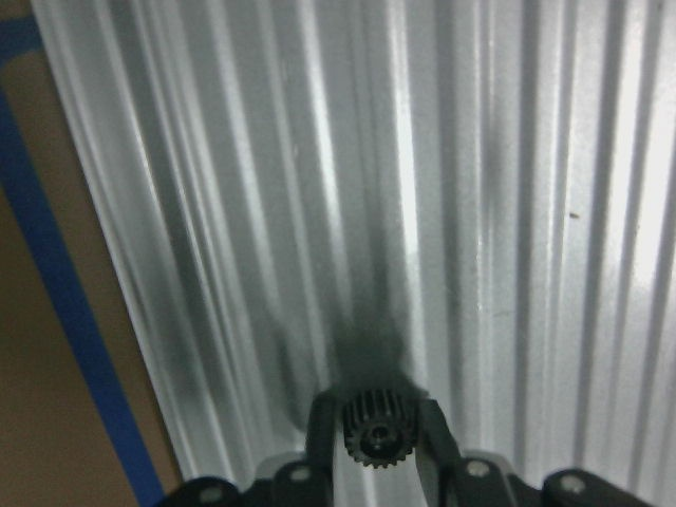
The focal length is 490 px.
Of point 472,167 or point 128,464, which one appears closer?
point 472,167

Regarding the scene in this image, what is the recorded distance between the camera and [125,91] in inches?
4.47

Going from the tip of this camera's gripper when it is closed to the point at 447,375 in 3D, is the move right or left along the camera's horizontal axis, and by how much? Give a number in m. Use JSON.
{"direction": "right", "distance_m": 0.020}

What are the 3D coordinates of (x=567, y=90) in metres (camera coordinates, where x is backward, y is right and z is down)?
(-0.118, 0.054, -0.039)

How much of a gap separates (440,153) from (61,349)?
0.119 m

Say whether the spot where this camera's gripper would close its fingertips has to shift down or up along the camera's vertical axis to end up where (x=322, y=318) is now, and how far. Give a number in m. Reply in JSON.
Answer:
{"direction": "up", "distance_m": 0.041}

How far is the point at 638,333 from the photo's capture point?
145 mm

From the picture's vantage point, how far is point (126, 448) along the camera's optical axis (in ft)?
0.506

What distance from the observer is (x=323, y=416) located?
0.473ft

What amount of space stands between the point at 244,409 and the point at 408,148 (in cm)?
9.2

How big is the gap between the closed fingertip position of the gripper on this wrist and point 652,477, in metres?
0.098

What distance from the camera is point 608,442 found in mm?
161

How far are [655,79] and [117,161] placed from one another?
0.132 metres

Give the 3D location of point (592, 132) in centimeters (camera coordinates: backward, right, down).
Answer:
(-12.2, 6.2, -3.0)

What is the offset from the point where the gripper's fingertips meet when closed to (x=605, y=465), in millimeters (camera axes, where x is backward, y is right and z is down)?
(-5, 78, 13)

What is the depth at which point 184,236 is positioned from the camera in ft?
0.420

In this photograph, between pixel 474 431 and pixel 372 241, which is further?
pixel 474 431

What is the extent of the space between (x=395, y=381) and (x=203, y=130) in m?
0.090

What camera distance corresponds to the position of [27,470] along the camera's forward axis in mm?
156

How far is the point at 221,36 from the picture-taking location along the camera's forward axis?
111 millimetres

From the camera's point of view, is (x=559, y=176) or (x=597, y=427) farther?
(x=597, y=427)

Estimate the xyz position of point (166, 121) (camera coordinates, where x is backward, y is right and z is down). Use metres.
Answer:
(-0.117, -0.043, -0.031)

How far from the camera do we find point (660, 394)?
0.506 feet

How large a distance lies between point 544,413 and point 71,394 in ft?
0.479

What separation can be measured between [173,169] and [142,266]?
29 mm
